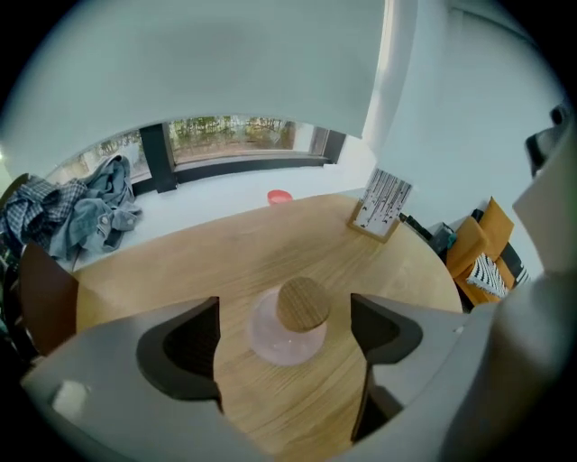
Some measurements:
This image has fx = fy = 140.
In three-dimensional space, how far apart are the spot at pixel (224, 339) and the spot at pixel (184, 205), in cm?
~41.6 centimeters
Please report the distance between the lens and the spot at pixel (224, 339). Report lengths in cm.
Around 12.0 centimeters.
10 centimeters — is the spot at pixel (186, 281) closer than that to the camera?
no
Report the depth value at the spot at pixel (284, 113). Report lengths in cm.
It's 39.7 centimeters away.
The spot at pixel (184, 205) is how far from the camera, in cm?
I'd say 37.2 centimeters.
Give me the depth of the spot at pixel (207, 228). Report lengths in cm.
It's roughly 22.7 centimeters from the lens.
